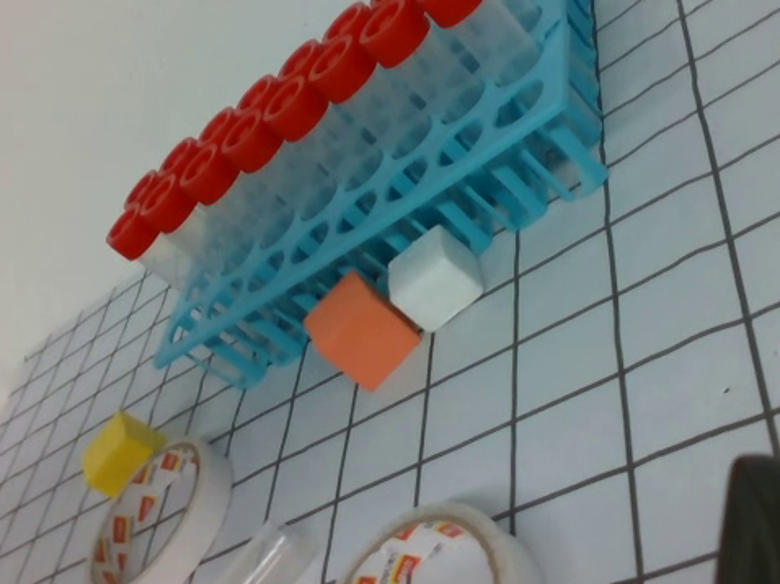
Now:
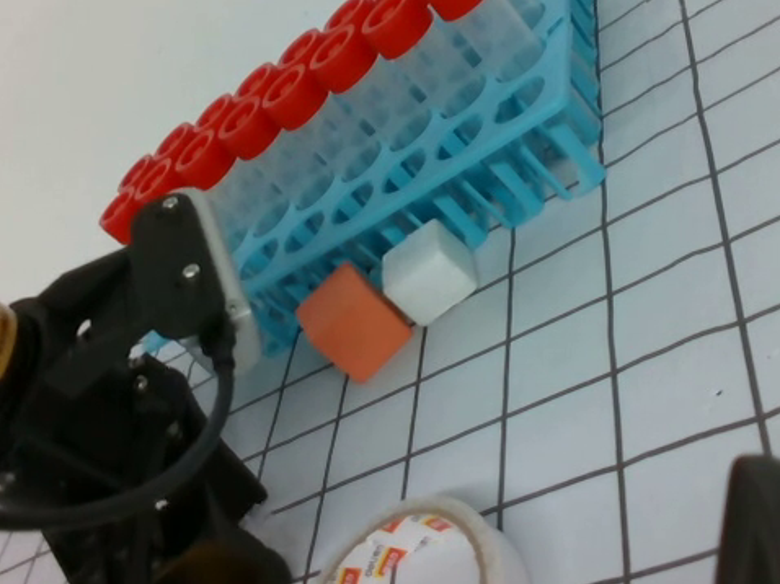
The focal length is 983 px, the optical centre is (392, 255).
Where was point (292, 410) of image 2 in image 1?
[304, 419]
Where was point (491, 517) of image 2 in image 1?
[504, 522]
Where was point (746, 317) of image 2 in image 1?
[752, 313]
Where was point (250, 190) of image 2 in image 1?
[255, 202]
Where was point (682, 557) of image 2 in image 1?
[696, 556]
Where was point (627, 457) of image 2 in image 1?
[637, 458]
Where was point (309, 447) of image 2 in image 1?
[321, 457]
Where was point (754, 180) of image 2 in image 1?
[756, 175]
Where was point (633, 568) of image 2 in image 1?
[646, 569]
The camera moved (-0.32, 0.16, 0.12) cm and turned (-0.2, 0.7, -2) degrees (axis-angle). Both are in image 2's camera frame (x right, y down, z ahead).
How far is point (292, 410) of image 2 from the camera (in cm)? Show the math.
Match in image 1: (304, 419)
Lens distortion: small
With the camera's turn undone = (304, 419) rotated by (0.2, -0.7, 2) degrees = (286, 412)
Disparity in x = 286 - 292 = -6 px, too small to triangulate
Depth by eye ≈ 46.9 cm
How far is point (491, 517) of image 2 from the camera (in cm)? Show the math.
Match in image 1: (504, 522)
Lens distortion: small
With the camera's turn undone = (504, 522) rotated by (0.2, -0.7, 2) degrees = (482, 522)
Disparity in x = 482 - 491 = -9 px, too small to triangulate
Depth by eye ≈ 34.1 cm
